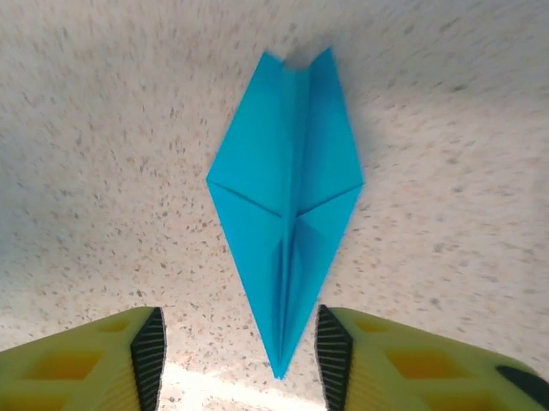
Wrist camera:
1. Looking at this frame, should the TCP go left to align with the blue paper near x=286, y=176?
nope
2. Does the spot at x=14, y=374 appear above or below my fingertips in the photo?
below
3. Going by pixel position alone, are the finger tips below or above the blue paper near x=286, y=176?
below
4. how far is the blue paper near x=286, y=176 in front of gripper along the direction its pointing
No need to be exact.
0.15 m
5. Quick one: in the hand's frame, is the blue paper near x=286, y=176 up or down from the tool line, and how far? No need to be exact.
down by 0.03 m
